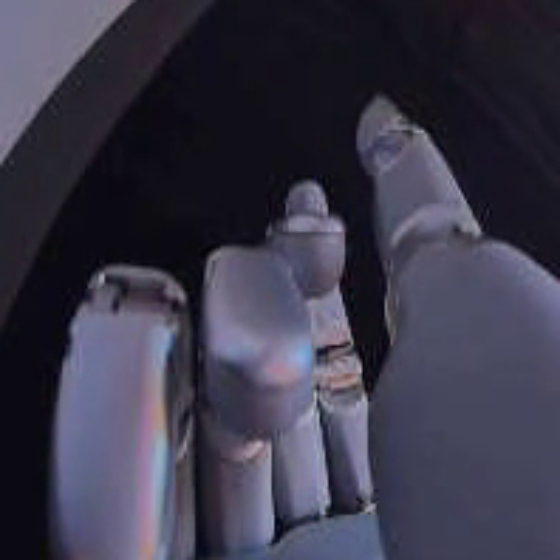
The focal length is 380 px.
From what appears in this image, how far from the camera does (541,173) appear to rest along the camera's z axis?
944 mm

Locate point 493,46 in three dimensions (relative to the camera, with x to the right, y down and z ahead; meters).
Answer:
(0.658, -0.628, 1.012)

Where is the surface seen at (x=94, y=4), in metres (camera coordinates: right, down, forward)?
(-0.118, -0.128, 0.200)

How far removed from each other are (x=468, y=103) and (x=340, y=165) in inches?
17.87

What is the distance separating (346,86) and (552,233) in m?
0.69

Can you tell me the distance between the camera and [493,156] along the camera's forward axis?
35.50 inches

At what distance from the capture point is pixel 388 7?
3.021 ft

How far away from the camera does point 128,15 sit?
0.26 meters

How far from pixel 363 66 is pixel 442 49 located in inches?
11.55

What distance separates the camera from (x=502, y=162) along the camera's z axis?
907mm

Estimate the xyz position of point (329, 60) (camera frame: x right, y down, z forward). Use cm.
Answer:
(9.8, -40.9, 83.2)

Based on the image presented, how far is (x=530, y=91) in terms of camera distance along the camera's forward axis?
101.8 centimetres

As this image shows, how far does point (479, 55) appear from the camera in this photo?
3.221 ft

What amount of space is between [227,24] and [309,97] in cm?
23.0

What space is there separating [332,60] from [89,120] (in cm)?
68.7

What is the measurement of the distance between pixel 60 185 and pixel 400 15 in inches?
37.92

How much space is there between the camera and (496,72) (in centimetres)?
98.6

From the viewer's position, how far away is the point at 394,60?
881 mm
